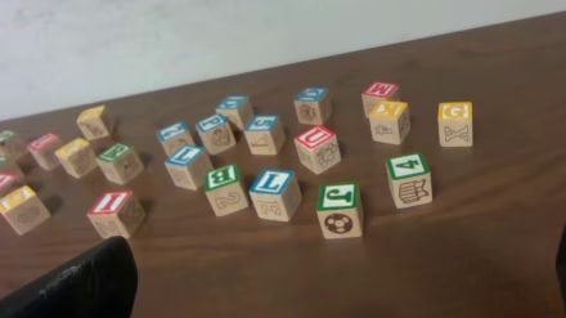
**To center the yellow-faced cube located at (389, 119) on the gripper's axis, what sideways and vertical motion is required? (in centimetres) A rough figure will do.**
5 cm right / 10 cm down.

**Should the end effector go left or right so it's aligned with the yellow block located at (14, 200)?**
Left.

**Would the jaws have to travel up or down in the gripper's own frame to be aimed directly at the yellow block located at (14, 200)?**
Down.

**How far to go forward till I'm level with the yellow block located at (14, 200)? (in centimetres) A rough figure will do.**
About 25 cm.

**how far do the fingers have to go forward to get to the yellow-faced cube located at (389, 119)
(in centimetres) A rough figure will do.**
About 29 cm.

